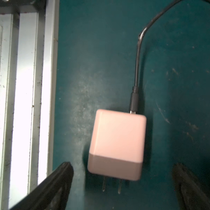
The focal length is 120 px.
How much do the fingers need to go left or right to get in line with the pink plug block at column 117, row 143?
Left 6mm
